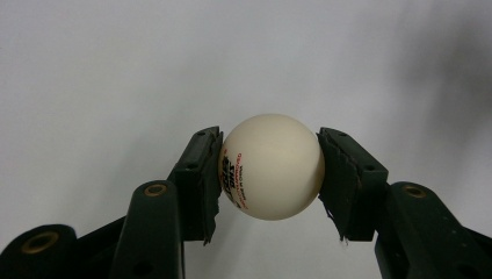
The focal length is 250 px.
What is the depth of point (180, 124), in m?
0.186
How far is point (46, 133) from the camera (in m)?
0.179
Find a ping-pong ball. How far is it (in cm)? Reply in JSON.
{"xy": [270, 158], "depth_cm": 7.2}
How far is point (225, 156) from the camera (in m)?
0.080
